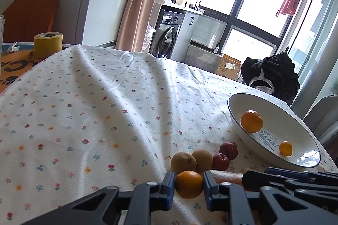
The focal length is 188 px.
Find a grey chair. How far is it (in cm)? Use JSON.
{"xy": [335, 119], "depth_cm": 91.6}
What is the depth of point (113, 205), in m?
0.08
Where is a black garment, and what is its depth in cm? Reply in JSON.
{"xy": [270, 76], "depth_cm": 115.7}
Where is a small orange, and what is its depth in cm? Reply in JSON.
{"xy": [189, 184], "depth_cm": 13.0}
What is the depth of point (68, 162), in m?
0.16
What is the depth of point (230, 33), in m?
2.51
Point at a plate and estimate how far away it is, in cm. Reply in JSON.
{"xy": [275, 124], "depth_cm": 37.5}
